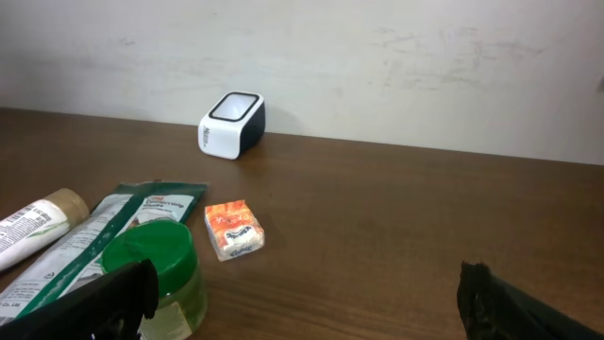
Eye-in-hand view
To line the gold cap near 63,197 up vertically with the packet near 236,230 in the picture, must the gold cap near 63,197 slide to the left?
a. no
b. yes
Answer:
a.
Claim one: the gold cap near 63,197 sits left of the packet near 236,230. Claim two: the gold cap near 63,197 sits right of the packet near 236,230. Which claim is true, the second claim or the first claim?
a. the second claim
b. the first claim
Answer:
b.
